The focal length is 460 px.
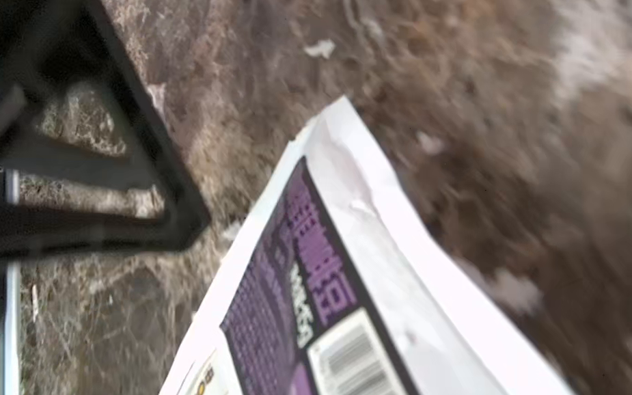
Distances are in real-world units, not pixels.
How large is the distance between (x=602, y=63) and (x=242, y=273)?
0.10 m

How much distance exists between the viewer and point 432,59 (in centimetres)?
12.2

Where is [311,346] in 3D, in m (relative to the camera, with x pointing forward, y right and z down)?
(0.103, -0.001, 0.031)

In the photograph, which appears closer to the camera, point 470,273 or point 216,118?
point 470,273

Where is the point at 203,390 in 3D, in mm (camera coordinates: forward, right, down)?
(136, -34, 53)

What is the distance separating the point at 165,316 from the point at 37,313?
0.285 ft

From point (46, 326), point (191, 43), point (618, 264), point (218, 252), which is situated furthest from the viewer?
point (46, 326)

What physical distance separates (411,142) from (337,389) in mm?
61

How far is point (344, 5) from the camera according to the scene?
0.14m

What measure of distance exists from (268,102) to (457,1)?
0.206 ft

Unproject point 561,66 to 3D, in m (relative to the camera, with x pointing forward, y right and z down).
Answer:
(0.106, 0.055, -0.028)

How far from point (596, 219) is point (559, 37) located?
0.04m

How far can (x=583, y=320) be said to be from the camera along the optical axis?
97 mm

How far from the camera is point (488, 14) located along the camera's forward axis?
117 millimetres

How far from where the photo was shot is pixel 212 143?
0.528 feet

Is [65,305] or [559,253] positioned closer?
[559,253]

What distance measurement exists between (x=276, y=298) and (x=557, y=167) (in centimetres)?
7.2

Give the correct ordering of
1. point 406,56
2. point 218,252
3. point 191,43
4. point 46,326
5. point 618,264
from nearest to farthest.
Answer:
1. point 618,264
2. point 406,56
3. point 218,252
4. point 191,43
5. point 46,326

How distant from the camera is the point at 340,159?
5.02 inches

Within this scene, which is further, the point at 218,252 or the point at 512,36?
the point at 218,252

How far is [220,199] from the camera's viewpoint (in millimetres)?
155

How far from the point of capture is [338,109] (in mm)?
135

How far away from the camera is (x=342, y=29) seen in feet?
0.46
